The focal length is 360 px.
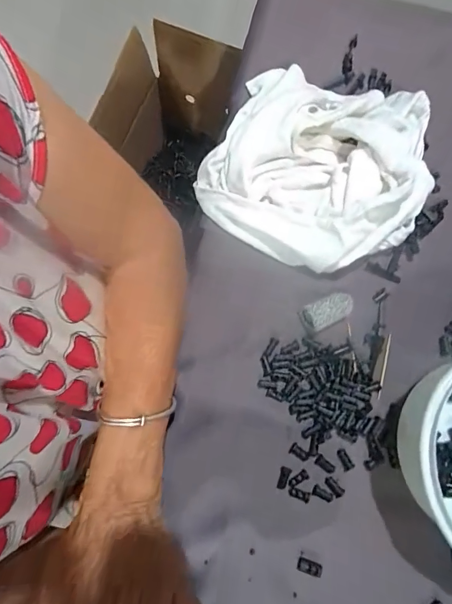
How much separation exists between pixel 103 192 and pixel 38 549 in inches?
9.50

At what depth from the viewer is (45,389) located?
0.23 metres

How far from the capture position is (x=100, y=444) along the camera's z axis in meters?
0.25

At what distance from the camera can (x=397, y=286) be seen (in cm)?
33.4

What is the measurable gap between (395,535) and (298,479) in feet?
0.29

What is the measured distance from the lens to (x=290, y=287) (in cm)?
33.0

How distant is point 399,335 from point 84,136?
0.962 feet

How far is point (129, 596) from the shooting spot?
20.5cm

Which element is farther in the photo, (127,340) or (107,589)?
(127,340)

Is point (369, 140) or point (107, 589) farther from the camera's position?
point (369, 140)

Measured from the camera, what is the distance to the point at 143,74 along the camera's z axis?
2.341 feet

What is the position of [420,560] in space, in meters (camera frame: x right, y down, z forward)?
(0.159, 0.209, 0.286)

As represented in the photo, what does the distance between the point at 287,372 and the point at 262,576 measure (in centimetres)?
16.2

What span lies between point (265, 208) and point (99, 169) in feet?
0.50

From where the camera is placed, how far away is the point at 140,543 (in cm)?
22.9

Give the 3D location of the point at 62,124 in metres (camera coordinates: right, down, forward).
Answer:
(-0.092, -0.100, 0.211)

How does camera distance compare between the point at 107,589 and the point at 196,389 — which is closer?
the point at 107,589

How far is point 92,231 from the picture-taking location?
248 millimetres

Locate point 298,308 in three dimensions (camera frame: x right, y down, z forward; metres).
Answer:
(0.067, 0.005, 0.328)

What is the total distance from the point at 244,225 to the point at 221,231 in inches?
0.97

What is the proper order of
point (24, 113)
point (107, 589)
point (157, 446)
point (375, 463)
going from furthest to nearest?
point (375, 463), point (157, 446), point (107, 589), point (24, 113)

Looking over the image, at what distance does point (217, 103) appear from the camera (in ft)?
2.52

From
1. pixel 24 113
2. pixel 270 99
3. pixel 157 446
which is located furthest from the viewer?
pixel 270 99
